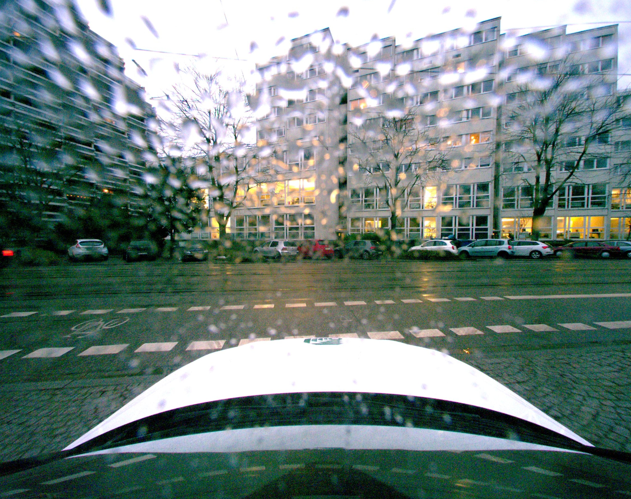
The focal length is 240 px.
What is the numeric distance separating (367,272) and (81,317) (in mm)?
8955

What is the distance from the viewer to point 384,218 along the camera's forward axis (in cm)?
3404

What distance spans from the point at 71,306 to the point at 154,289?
1.83m

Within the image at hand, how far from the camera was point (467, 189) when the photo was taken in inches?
1240

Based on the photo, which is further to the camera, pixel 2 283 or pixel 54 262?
pixel 54 262

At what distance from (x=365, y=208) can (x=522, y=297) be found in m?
26.2

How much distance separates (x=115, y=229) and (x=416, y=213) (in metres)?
31.9

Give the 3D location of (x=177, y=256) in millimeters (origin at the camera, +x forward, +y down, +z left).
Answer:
(15505, 532, 9329)

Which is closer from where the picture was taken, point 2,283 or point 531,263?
point 2,283

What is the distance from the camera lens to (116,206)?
3989cm

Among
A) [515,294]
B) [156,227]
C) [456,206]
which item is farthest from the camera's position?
[456,206]

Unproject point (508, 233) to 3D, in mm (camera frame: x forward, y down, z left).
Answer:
(35590, -2188, -28433)

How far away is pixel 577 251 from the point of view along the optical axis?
20.2 m

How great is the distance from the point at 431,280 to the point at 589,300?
12.1ft

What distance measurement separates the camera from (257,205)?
2772 cm

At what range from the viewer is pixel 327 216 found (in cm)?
2815

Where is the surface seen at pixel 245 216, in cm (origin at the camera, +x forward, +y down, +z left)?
(2840, -379, 899)

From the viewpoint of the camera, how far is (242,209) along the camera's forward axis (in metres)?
28.4

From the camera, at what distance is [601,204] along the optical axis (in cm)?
2834

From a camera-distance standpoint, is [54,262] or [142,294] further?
[54,262]

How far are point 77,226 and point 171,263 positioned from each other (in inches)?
553

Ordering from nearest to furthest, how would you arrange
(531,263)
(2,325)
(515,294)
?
(2,325) → (515,294) → (531,263)

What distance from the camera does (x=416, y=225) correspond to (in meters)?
34.4
